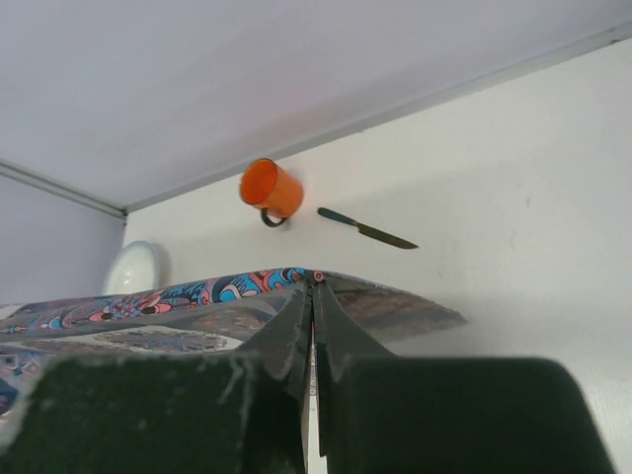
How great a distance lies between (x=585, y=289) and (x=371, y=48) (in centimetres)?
43.2

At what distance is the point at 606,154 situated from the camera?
18.82 inches

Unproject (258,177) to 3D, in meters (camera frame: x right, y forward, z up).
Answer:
(-0.109, 0.709, 0.115)

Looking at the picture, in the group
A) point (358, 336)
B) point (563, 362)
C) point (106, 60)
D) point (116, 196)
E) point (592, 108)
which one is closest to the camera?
point (358, 336)

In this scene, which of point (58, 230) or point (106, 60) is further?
point (58, 230)

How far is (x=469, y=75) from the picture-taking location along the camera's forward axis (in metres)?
0.610

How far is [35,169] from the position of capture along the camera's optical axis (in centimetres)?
87.7

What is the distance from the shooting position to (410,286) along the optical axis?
1.833 ft

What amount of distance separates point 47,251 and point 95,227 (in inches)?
5.39

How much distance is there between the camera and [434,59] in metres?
0.586

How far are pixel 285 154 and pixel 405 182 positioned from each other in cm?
27.8

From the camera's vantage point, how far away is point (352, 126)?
2.342 feet

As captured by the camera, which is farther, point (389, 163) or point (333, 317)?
point (389, 163)

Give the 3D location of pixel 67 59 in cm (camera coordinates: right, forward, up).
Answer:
(-38.3, 58.3, 27.6)

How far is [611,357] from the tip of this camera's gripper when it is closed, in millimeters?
433

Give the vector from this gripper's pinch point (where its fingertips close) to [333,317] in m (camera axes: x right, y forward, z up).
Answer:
(0.006, -0.049, -0.003)

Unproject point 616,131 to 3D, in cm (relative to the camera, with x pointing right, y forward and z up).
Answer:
(37.8, 48.0, 13.6)

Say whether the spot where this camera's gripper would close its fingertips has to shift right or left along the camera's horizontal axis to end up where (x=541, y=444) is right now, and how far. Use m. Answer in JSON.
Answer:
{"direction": "right", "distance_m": 0.019}

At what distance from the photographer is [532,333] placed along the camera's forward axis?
18.17 inches

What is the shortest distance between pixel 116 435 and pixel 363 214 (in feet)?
2.031

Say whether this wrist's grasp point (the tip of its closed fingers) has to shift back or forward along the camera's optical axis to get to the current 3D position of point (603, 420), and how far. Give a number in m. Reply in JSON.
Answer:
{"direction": "forward", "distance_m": 0.255}

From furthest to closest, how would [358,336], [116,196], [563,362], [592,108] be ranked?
[116,196] → [592,108] → [563,362] → [358,336]

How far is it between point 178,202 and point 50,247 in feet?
1.071

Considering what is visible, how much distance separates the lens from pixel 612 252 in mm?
444

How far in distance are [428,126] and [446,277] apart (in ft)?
0.838

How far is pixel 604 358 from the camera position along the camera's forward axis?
418 mm
